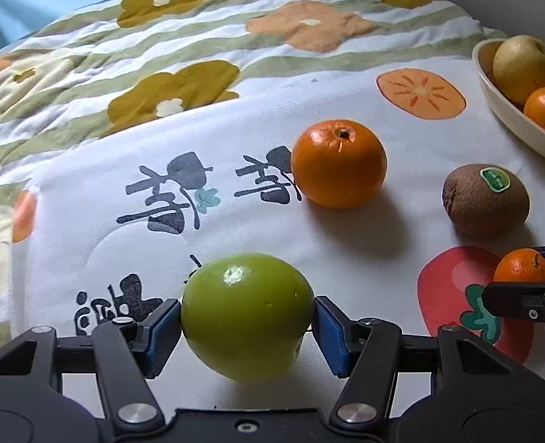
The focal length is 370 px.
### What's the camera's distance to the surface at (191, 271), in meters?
0.205 m

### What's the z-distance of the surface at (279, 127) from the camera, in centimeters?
27.5 cm

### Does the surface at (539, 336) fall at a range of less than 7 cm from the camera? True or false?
false

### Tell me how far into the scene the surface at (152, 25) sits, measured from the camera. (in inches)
32.2 in

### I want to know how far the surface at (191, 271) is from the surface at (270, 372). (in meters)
0.091 m

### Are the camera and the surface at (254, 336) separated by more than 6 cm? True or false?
true

